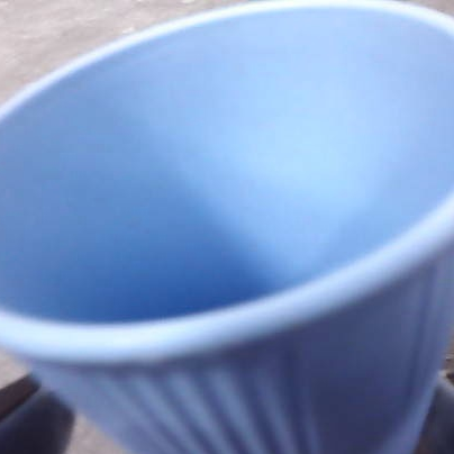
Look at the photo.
How far away is the cup at (251, 282) from the hand's fingertips? I need it in inches. Just the number. 0.9
